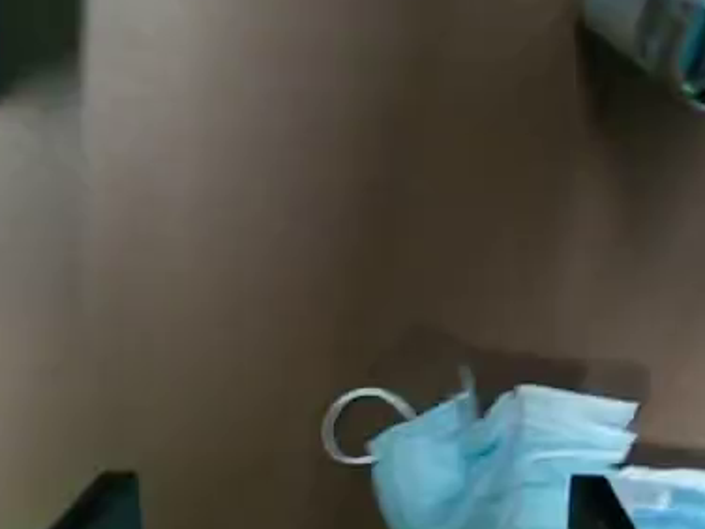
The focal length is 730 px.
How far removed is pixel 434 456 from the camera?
15.11 inches

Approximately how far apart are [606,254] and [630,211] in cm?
2.5

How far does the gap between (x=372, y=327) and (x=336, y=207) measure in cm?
6.9

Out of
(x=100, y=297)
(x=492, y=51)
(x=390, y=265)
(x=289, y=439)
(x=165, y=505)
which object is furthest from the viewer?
(x=165, y=505)

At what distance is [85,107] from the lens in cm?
34.4

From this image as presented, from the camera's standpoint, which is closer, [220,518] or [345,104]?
[345,104]

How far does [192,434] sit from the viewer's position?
42.2 centimetres

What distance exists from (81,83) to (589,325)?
273mm

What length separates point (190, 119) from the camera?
34.2 cm

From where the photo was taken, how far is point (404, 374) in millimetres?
391

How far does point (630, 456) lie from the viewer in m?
0.400

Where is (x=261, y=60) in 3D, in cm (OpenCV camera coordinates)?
(-4.0, -9.1, 32.7)

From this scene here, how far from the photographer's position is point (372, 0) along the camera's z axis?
0.310m

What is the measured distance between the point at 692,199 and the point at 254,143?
208 millimetres

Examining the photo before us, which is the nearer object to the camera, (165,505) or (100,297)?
(100,297)

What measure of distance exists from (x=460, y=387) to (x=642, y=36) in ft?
0.759

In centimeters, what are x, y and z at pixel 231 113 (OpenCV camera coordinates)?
(-5.6, -7.0, 33.8)

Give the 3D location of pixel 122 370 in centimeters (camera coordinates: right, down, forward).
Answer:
(-12.5, 5.8, 40.8)

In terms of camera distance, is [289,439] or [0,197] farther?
[289,439]

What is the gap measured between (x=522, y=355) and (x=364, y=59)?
0.172 m

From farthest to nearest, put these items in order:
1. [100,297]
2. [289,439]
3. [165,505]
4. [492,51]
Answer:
[165,505] → [289,439] → [100,297] → [492,51]

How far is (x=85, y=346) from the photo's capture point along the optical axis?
1.322 feet

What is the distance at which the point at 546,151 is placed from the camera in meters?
0.331
